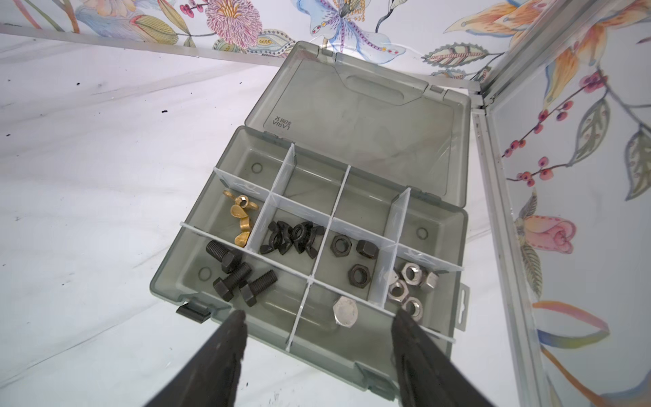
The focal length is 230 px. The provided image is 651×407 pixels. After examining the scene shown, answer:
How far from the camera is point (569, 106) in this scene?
12.74 inches

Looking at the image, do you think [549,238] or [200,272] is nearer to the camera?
[200,272]

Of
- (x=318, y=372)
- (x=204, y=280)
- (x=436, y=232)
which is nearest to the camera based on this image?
(x=318, y=372)

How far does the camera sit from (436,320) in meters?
0.254

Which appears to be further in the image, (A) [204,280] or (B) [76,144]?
(B) [76,144]

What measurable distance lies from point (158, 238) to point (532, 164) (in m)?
0.566

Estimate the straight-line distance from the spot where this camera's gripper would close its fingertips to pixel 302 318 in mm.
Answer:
189

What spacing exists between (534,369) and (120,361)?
0.482m

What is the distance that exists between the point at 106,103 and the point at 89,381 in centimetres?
34.6

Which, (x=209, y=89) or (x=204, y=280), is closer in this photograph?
(x=204, y=280)

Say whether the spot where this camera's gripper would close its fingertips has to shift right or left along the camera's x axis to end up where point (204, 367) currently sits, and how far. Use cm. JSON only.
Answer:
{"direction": "left", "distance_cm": 3.3}

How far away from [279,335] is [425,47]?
0.457 meters

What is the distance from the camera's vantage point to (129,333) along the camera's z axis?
0.826ft

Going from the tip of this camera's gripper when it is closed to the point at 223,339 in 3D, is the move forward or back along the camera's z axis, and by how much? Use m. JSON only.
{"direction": "back", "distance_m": 0.019}

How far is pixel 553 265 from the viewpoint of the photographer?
31.8cm

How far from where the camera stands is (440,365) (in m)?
0.065

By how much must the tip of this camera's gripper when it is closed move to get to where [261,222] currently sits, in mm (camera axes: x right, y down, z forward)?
(-64, -23, 158)

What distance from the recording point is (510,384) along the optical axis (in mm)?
256

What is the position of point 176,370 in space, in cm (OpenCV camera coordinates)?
(-15.1, 17.4, 24.3)

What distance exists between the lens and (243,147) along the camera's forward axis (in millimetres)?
316

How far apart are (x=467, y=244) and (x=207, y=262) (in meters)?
0.339

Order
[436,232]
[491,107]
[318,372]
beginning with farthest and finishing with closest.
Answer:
[491,107]
[436,232]
[318,372]

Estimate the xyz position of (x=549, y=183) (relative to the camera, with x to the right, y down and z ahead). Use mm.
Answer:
(344, -17, 337)

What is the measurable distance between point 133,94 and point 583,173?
0.658m

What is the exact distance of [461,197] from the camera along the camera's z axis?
309mm

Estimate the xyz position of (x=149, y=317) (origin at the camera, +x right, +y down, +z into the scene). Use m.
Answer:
(-0.191, 0.129, 0.258)

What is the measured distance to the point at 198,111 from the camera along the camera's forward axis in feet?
1.173
